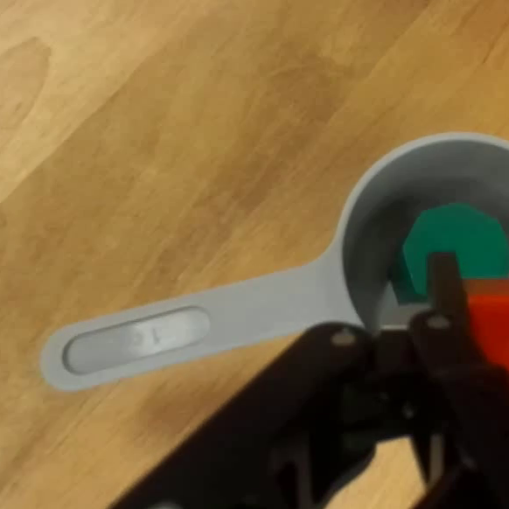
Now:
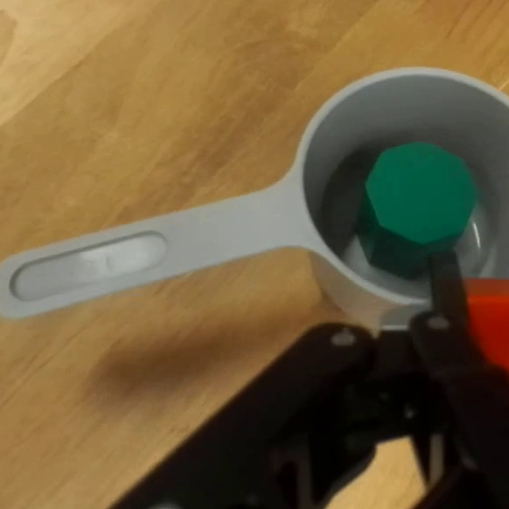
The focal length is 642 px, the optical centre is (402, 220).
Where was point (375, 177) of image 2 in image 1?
[412, 239]
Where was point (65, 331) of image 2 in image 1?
hidden
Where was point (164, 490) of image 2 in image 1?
on the gripper
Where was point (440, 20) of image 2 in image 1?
[476, 44]
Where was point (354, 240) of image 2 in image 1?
[388, 284]
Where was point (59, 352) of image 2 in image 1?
[106, 396]
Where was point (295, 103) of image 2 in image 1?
[329, 137]
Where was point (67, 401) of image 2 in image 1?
[116, 445]
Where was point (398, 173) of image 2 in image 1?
[435, 235]
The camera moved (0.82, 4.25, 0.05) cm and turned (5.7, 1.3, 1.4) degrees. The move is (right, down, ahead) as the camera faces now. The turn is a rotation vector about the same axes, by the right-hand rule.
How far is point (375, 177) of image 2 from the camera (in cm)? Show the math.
In image 1: (412, 239)
Lens distortion: small
Corrected for the turn = (412, 239) rotated by (-5.7, -1.3, -1.4) degrees = (399, 303)
Disparity in y = 303 - 177 = 126 px
Pixels from centre = 303 - 220 = 83 px
Depth = (focal length * move down - pixels from centre * move ahead) / disparity = (642 * 4.25 - 83 * 0.05) / 126 = (2728.5 - 4.15) / 126 = 2724.35 / 126 = 21.6 cm
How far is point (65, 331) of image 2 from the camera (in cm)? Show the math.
In image 1: hidden, so can't triangulate
Depth ≈ 22.1 cm
